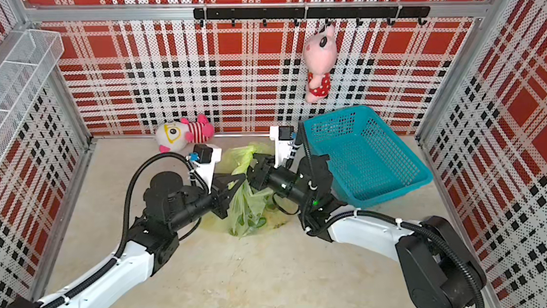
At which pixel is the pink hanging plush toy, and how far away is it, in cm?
(319, 51), 92.1 cm
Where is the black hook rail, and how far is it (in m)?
(389, 13), 0.894 m
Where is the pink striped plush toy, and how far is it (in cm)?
(198, 132), 116.6 cm
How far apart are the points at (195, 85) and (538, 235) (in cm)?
97.0
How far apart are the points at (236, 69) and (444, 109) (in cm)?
67.2
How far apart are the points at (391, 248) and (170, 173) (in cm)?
38.6
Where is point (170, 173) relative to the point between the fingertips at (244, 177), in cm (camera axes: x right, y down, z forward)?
-13.5, -0.9, -13.3
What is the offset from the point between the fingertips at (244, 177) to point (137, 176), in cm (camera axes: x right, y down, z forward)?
-21.2, -0.3, -7.0
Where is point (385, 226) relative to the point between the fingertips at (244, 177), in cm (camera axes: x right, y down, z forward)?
22.5, 7.7, -19.0
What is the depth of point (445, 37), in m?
0.987
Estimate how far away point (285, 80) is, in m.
1.128
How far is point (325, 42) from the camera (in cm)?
90.4
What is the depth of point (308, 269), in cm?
93.2
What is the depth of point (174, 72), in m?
1.090
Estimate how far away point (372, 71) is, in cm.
109.0
